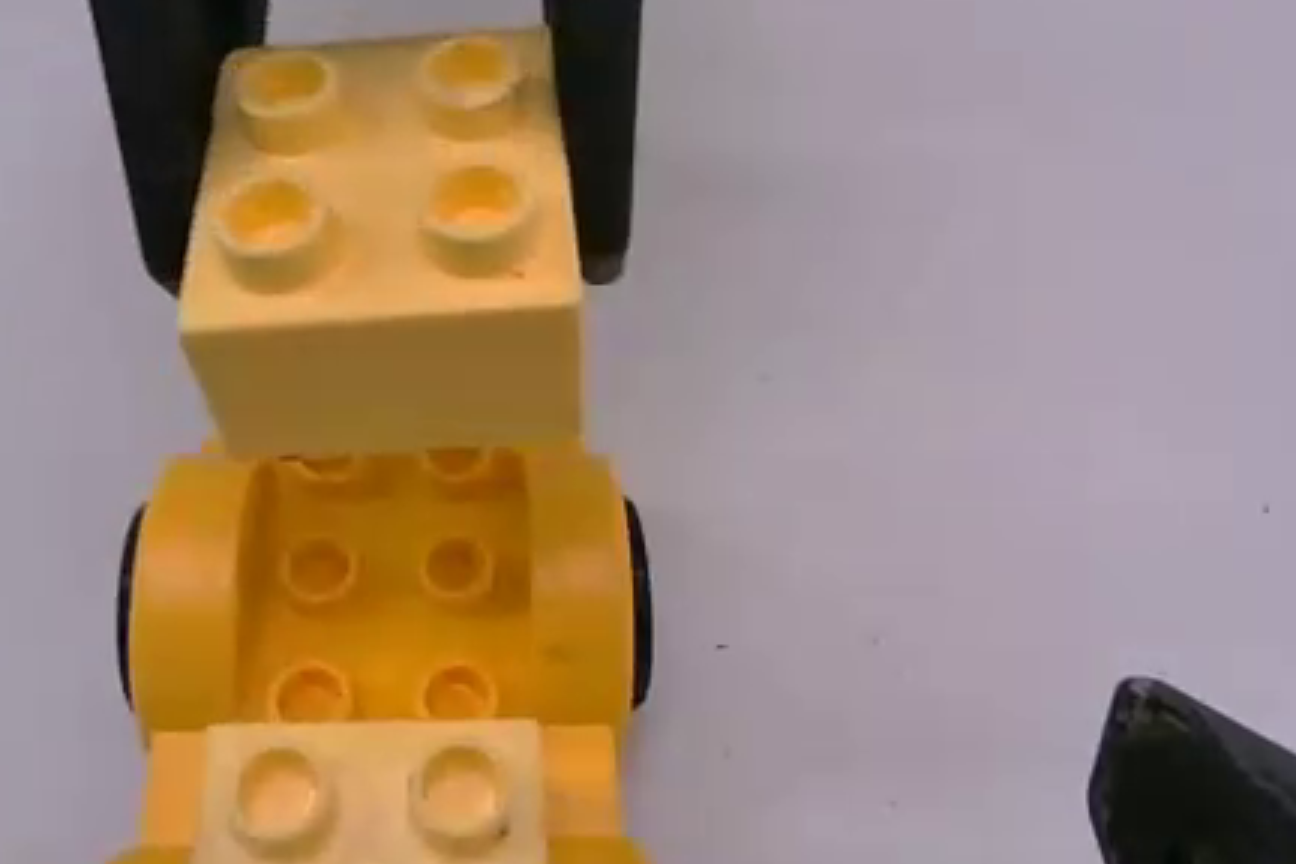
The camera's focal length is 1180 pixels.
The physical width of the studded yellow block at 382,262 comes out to 3.1 centimeters.
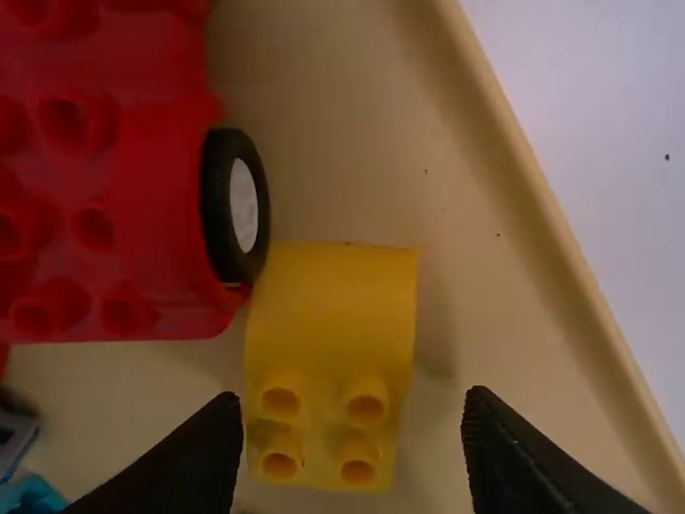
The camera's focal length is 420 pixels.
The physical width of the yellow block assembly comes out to 3.1 centimeters.
